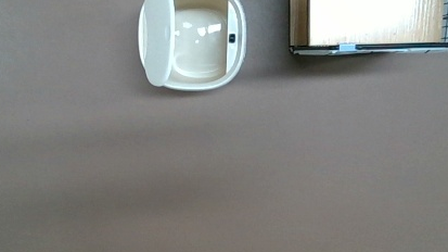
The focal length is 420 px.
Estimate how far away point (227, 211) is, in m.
0.702
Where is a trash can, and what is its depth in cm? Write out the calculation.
Position in the image: (193, 36)
Endpoints: (138, 34), (245, 34)
Size in pixels = 245 - 138 = 107 px
Real size ≈ 13.3 cm
Distance = focal length * real size / size in pixels = 420 * 13.3 / 107 = 52.2 cm
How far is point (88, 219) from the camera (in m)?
0.708
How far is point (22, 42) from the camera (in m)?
0.650
